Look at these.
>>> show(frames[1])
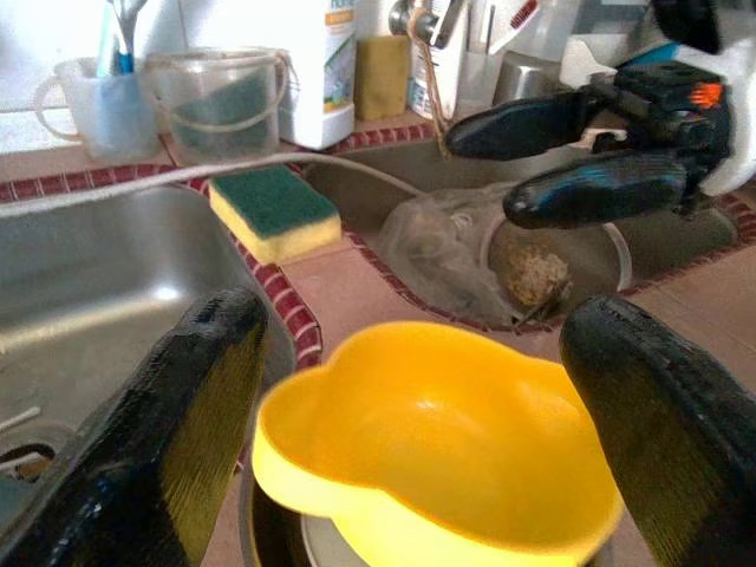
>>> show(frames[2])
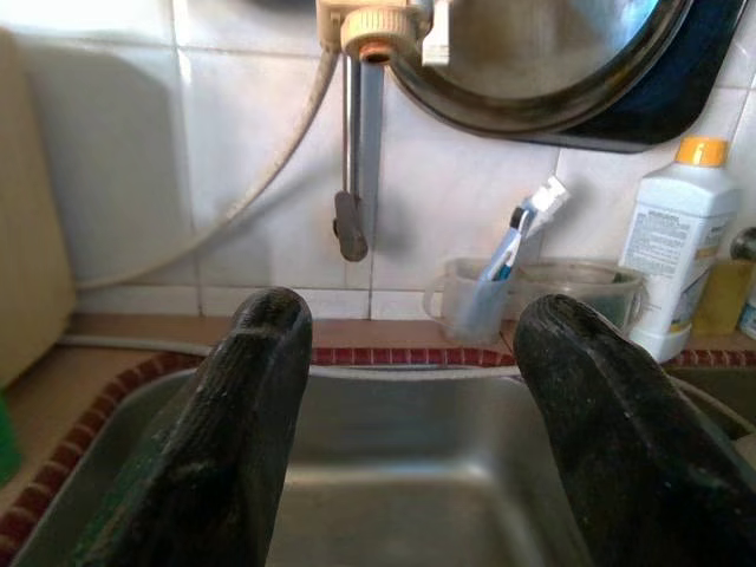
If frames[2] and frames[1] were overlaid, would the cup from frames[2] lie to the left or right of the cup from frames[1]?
right
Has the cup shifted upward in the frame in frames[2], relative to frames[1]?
no
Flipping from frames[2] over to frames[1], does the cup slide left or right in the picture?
left
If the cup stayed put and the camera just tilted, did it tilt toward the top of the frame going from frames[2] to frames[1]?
no
